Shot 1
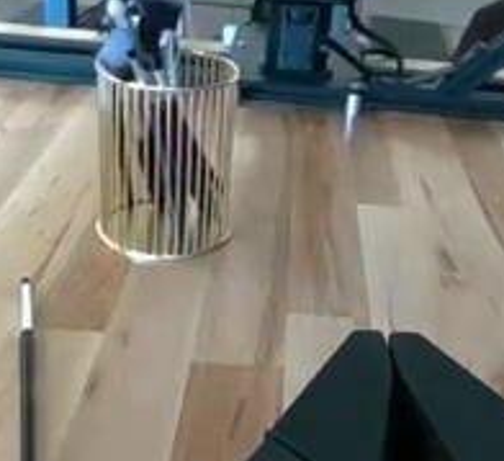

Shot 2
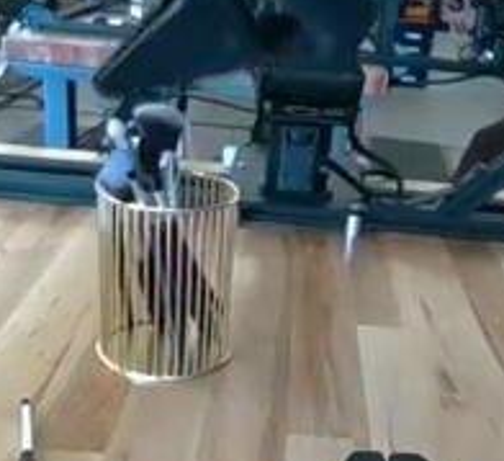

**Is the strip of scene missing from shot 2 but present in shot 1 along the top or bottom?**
Bottom.

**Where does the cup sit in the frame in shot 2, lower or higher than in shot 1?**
Lower.

